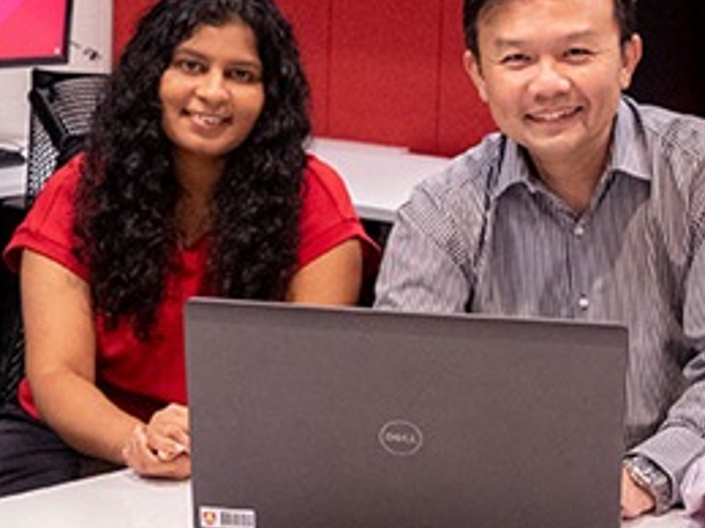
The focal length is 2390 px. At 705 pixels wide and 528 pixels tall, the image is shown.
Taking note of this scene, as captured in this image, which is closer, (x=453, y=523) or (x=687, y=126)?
(x=453, y=523)

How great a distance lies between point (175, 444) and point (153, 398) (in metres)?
0.59

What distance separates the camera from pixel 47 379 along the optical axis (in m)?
3.32

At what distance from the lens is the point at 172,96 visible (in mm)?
3449

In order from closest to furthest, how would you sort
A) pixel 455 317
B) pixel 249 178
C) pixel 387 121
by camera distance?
pixel 455 317, pixel 249 178, pixel 387 121

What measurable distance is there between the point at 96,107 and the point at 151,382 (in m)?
0.42

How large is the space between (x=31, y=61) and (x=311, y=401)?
11.0 ft

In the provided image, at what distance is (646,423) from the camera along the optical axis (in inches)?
123

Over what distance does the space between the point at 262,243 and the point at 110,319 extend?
0.80 feet

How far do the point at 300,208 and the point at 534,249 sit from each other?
1.36ft

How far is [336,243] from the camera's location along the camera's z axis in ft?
11.4

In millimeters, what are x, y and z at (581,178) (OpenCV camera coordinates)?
(302, -113, 3168)

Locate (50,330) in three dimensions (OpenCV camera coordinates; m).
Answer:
(-0.43, 0.09, 3.38)

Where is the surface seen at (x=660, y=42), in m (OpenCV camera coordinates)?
(0.61, -0.44, 4.72)

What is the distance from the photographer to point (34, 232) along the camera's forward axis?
11.3 ft

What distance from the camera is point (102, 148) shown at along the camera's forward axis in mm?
3467

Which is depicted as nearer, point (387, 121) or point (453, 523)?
point (453, 523)

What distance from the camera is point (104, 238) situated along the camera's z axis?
3.38 m

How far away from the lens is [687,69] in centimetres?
480

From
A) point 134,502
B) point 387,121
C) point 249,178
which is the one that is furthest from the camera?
point 387,121

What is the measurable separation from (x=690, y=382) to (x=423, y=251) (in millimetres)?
389

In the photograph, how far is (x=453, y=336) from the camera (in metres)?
2.36

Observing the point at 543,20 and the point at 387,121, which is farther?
the point at 387,121
